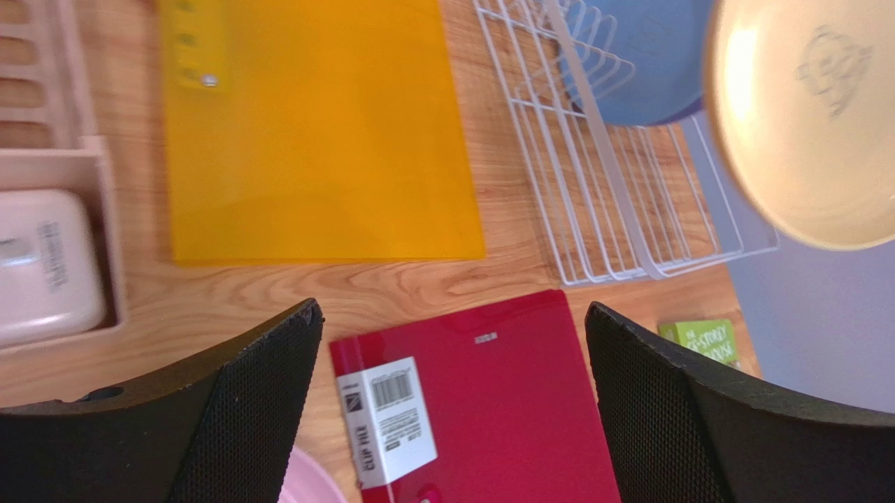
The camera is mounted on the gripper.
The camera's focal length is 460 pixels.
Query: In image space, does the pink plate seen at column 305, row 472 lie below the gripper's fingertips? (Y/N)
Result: Y
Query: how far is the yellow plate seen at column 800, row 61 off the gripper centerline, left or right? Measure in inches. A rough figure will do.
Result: right 7
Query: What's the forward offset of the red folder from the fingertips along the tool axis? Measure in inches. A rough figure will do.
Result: 3
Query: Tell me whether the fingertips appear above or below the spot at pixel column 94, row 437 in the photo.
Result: above
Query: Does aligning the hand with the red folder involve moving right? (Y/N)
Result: Y
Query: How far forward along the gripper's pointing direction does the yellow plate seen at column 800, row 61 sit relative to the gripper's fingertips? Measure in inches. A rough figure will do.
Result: 6
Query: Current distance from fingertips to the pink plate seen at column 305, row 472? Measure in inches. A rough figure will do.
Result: 7
